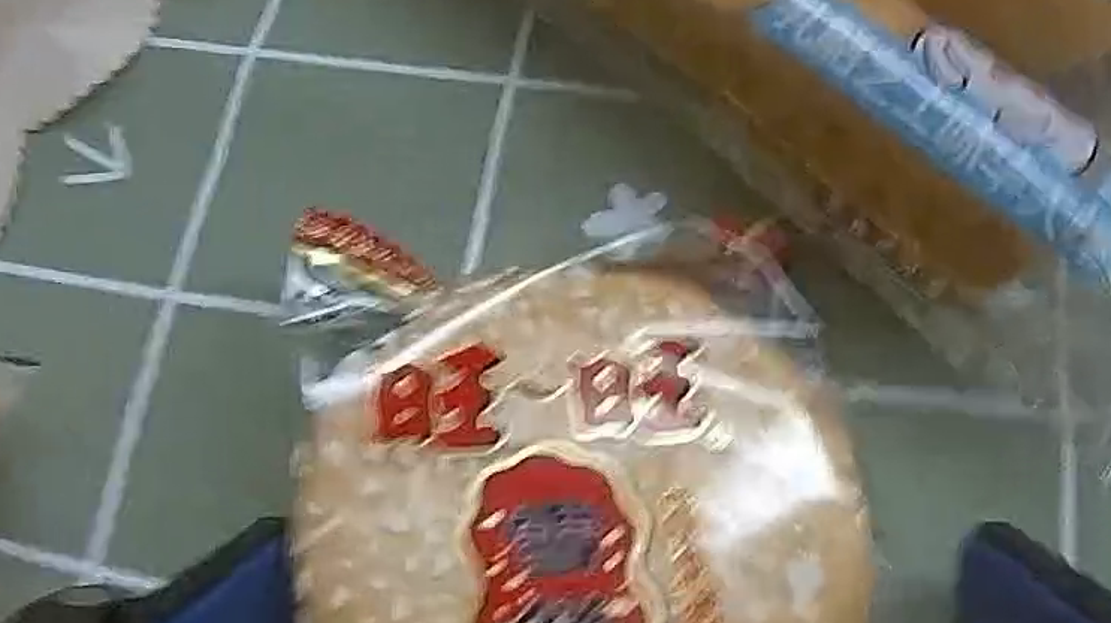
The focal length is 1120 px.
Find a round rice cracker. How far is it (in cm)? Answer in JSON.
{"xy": [693, 553], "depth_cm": 11.6}
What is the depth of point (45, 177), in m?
0.189
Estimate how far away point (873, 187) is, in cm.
16.2
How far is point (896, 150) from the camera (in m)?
0.157
